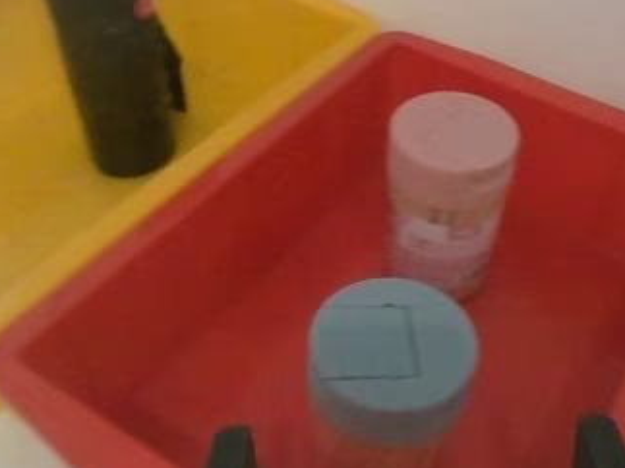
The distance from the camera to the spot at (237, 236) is 0.315 m.
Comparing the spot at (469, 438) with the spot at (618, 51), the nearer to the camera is the spot at (469, 438).
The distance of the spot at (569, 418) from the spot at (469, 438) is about 0.042 m.
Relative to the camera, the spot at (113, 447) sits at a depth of 0.215 m.
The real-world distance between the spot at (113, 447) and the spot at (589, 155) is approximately 0.231 m.
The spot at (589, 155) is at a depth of 0.328 m.
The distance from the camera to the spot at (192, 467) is 0.284 m.
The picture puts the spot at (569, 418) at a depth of 0.293 m.
